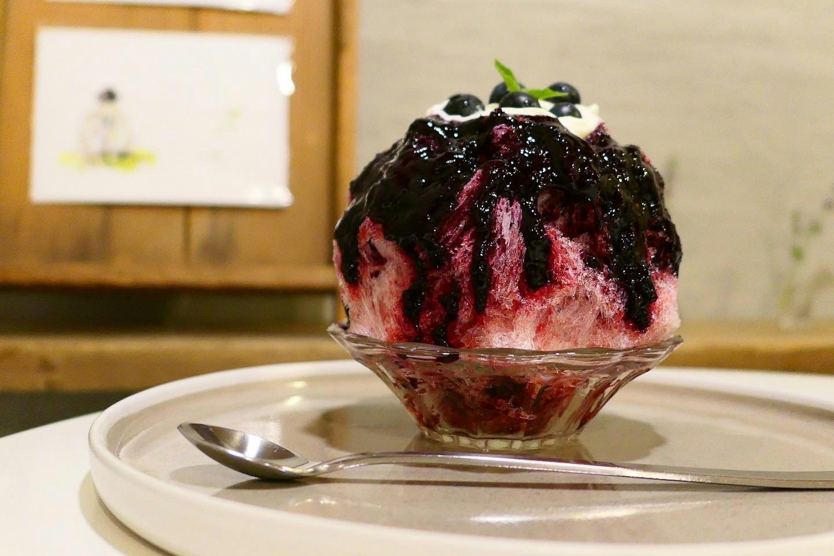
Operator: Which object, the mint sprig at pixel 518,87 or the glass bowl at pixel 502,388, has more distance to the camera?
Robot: The more distant is the mint sprig.
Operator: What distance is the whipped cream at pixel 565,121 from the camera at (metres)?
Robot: Close to 0.377 m.
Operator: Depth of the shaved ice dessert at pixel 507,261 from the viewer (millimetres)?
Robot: Somewhere near 342 mm.
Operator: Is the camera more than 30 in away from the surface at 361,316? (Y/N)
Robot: N
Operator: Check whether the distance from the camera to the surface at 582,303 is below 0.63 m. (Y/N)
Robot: Y
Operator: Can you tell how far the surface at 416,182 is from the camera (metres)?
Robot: Approximately 0.353 m.
